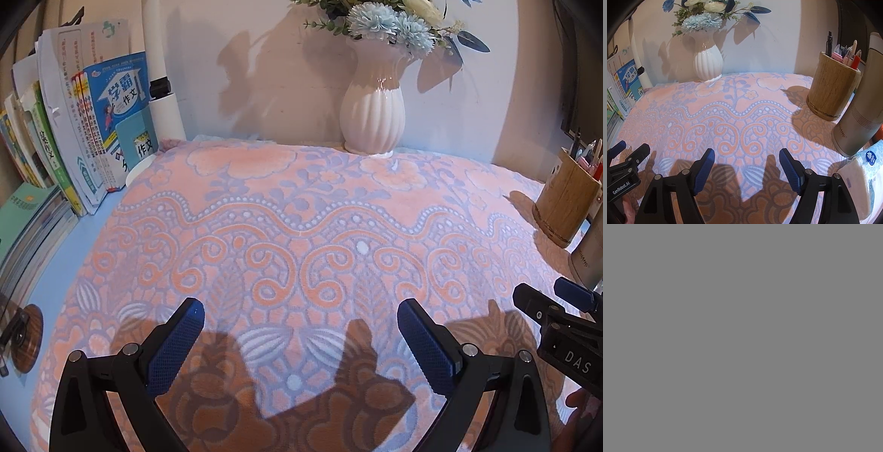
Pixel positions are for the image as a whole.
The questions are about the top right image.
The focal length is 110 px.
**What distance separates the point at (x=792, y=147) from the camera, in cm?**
14.0 centimetres

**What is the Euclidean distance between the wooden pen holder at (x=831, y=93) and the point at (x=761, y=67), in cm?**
26.1 centimetres

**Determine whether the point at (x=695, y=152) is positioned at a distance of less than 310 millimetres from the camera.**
yes

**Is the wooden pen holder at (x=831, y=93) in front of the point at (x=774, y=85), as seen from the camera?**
yes

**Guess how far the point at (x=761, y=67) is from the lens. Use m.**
0.334 metres

